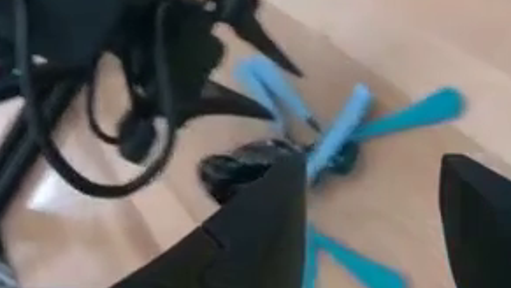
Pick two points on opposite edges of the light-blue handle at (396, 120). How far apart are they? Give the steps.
Real size ≈ 8.4 cm
Edge pixels: (354, 135), (464, 98)
Size in the image = √((464 − 354)² + (135 − 98)²) = 116 px
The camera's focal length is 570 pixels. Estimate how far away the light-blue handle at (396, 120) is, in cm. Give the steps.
Depth = focal length × real size / size in the image = 570 × 8.4 / 116 = 41.3 cm
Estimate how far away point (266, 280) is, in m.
0.066
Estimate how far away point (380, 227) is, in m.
0.379
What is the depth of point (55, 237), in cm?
61.7
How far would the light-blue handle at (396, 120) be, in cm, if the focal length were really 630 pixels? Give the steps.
Depth = focal length × real size / size in the image = 630 × 8.4 / 116 = 45.6 cm
